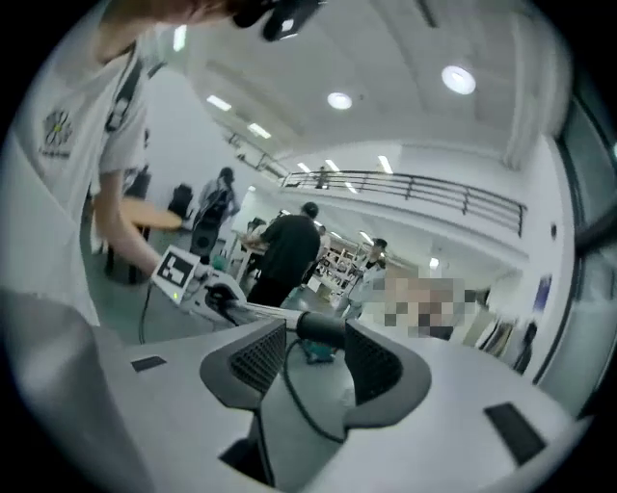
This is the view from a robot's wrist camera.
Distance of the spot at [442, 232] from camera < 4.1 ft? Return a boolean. False
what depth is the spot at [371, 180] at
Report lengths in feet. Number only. 12.6
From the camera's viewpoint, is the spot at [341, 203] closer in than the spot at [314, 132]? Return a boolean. True
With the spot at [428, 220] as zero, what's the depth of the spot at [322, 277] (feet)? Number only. 5.8
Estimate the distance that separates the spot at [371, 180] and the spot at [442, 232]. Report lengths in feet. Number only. 8.0
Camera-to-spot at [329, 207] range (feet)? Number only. 15.0
